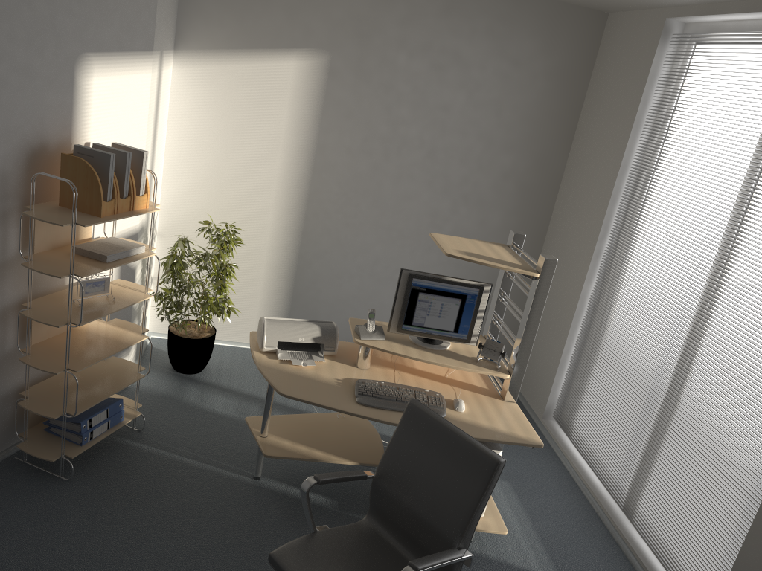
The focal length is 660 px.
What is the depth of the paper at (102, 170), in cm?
320.4
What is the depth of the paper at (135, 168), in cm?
343.0
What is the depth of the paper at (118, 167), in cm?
331.8
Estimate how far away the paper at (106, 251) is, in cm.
344.7
